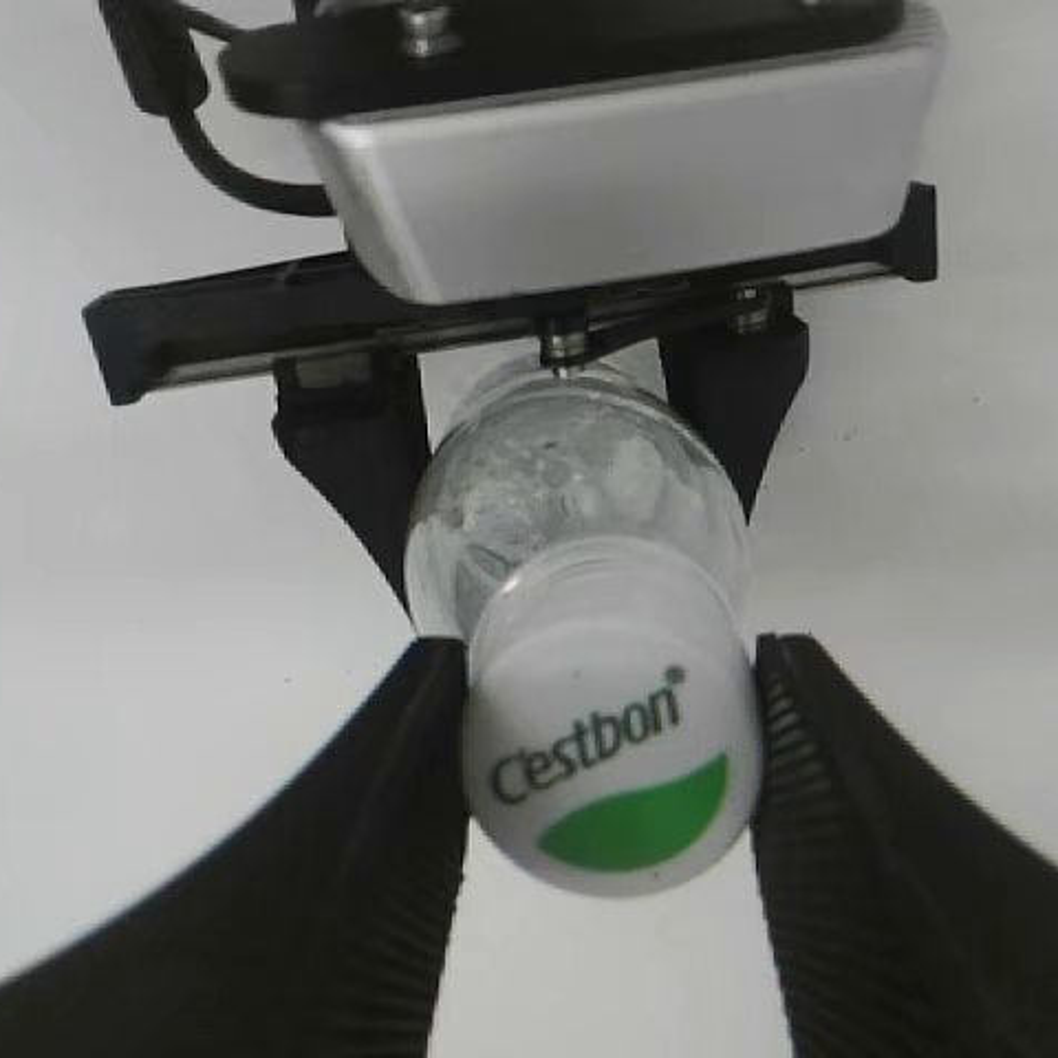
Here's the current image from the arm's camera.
| the white cap at 611,726 - width | 0.027 m |
| est. distance the bottle at 554,452 to the white cap at 611,726 | 0.072 m |
| closer to camera (the white cap at 611,726 vs the bottle at 554,452) | the white cap |
